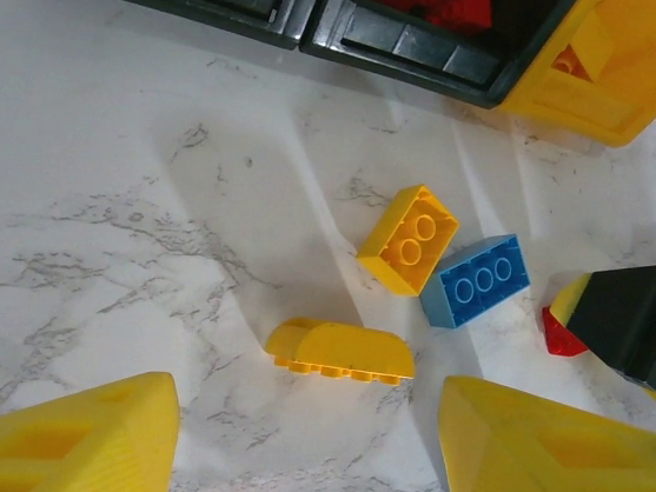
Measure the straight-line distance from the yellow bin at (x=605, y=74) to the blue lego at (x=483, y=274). 17.0 cm
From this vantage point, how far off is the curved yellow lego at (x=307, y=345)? 19.0 cm
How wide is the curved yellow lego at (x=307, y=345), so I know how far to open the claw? 2.3 cm
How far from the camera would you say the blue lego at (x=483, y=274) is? 25.5 cm
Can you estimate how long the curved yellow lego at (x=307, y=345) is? 6.7 cm
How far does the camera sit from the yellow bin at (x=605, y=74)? 30.0 cm
